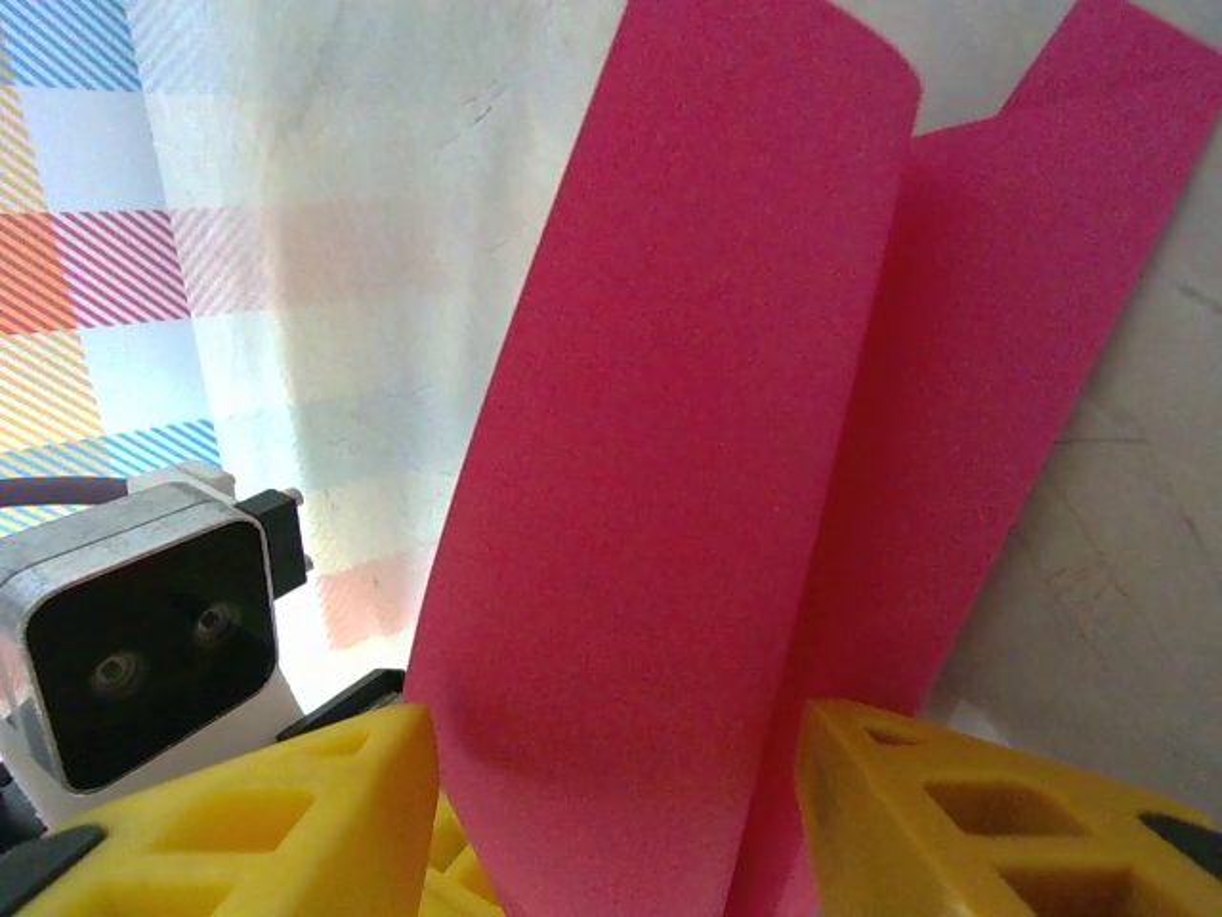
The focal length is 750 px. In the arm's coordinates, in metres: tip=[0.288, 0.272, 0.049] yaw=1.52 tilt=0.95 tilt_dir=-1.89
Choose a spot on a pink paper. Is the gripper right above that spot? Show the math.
Pink paper: at (631, 539)
Going straight down, the gripper lands at: (629, 737)
Error right in the picture ≈ -0.001 m
Error up in the picture ≈ 0.026 m
Picture right, in the arm's axes = (cos(yaw), sin(yaw)) = (cos(1.52), sin(1.52)) = (0.051, 0.999)
Picture up, in the arm's axes = (-sin(yaw), cos(yaw)) = (-0.999, 0.051)
Move = error right * picture right + error up * picture up = -0.001 * (0.051, 0.999) + 0.026 * (-0.999, 0.051) = (-0.026, 0.000) m
Target = tip + move = (0.288, 0.272) + (-0.026, 0.000) = (0.262, 0.272) m
Distance to move = sqrt((-0.026)^2 + 0.000^2) = 0.026 m
Lined up (within 0.02 m)? 0.026 >= 0.02, so no
